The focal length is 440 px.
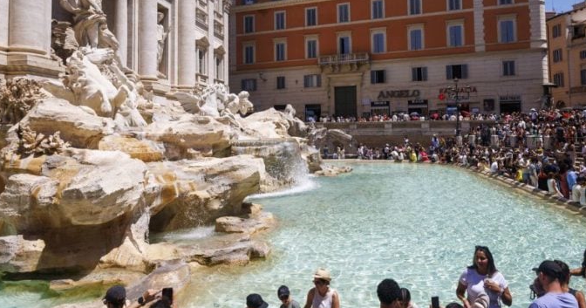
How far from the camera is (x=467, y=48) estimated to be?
31.6 meters

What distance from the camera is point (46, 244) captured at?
674 centimetres

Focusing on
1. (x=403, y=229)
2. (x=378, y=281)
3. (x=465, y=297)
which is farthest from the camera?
(x=403, y=229)

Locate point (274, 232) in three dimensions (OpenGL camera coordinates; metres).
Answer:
(-0.35, -1.55, -9.03)

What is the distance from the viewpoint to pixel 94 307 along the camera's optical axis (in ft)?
16.6

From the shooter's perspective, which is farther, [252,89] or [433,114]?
[252,89]

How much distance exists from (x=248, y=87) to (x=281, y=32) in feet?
18.0

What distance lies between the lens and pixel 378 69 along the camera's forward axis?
34.2 metres

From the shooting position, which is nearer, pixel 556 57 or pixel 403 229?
pixel 403 229

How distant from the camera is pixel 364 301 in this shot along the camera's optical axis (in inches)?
218

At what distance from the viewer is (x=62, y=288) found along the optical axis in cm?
609

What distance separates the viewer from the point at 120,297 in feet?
11.1

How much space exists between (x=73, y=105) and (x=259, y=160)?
4.13 meters

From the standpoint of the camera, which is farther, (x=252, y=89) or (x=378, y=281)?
(x=252, y=89)

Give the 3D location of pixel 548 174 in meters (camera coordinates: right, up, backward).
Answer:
(7.15, -0.56, -11.89)

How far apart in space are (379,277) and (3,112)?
7.51 m

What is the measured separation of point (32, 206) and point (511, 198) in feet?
37.2

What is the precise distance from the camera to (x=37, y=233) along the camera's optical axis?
22.5 ft

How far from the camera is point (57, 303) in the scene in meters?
5.83

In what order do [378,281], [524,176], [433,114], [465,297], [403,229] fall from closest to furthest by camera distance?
1. [465,297]
2. [378,281]
3. [403,229]
4. [524,176]
5. [433,114]

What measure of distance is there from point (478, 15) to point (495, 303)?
32.5 metres

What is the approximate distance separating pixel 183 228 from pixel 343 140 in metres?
21.1

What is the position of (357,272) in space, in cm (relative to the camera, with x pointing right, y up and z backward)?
(96, -171, -648)
